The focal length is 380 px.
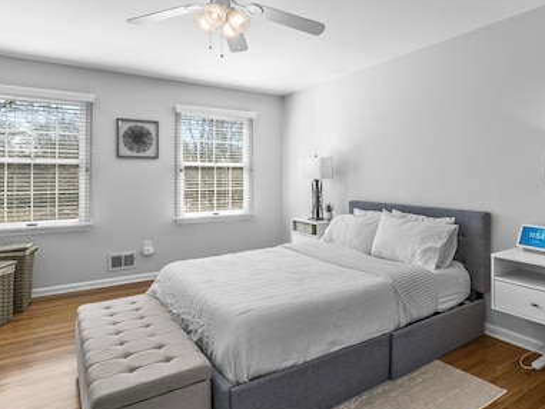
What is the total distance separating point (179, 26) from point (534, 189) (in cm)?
326

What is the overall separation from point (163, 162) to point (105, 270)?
59.4 inches

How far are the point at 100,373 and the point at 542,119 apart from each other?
3.33 meters

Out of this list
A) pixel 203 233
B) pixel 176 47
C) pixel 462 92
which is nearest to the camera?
pixel 462 92

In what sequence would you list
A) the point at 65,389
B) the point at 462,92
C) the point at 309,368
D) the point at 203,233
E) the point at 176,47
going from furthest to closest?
the point at 203,233
the point at 176,47
the point at 462,92
the point at 65,389
the point at 309,368

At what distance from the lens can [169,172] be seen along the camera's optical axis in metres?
5.31

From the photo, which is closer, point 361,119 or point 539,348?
point 539,348

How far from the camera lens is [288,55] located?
3.99 metres

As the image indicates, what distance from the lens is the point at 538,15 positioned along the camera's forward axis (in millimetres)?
2637

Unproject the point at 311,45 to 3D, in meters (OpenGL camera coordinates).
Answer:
(0.40, 1.61, -3.68)

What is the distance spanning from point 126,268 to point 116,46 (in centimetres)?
267

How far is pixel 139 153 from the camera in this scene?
509cm

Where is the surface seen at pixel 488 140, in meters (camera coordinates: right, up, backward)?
(1.90, 0.56, -3.09)

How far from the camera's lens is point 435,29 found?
314cm

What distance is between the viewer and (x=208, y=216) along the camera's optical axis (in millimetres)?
5607

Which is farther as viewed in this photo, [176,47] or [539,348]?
[176,47]

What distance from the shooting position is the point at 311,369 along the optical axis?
2.22m

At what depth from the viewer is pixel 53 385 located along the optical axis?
283cm

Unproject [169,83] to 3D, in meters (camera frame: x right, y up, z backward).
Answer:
(-1.34, 1.64, -5.19)

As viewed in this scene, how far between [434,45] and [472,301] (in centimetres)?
245

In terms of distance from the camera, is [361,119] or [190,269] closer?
[190,269]

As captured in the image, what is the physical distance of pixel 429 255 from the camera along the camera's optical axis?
3.06 m

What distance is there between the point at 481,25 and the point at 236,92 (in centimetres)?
354
